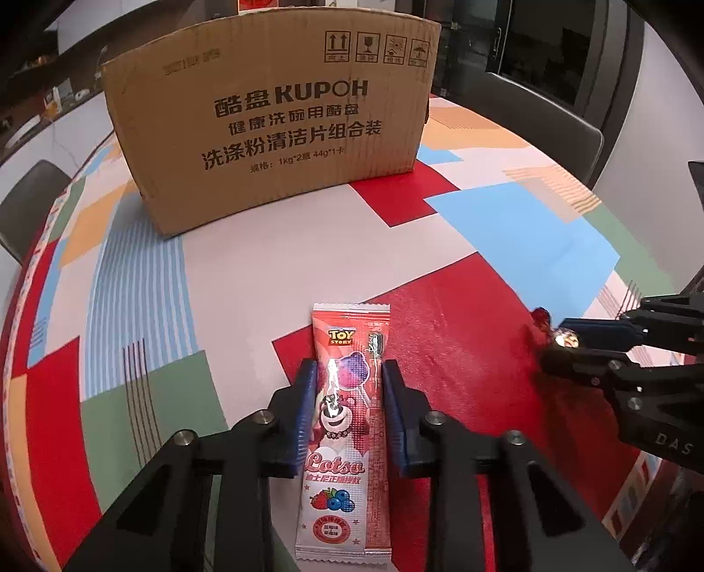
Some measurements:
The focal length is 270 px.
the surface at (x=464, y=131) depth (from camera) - 0.338 m
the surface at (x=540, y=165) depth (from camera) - 0.306 m
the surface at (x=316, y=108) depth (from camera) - 0.148 m
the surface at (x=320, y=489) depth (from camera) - 0.088 m
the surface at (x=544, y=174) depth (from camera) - 0.288 m
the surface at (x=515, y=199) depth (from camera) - 0.231 m
